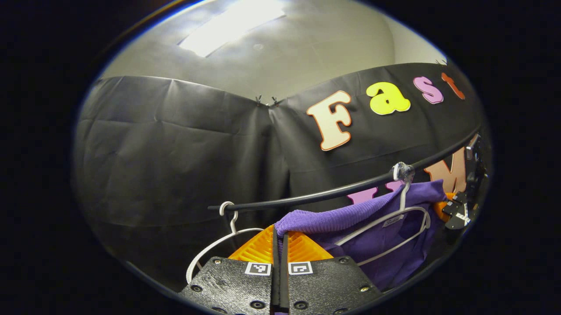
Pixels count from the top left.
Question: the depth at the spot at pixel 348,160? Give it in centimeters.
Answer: About 59.1 cm from the camera.

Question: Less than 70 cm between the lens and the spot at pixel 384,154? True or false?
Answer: True

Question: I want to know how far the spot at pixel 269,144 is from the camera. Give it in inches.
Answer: The camera is 29.3 in from the spot at pixel 269,144.

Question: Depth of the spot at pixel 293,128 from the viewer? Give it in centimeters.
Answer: About 78.4 cm from the camera.

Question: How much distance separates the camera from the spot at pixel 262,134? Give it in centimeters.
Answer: Maybe 73.2 cm.

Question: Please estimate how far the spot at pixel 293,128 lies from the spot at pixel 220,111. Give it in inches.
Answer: Estimated: 16.4 in.

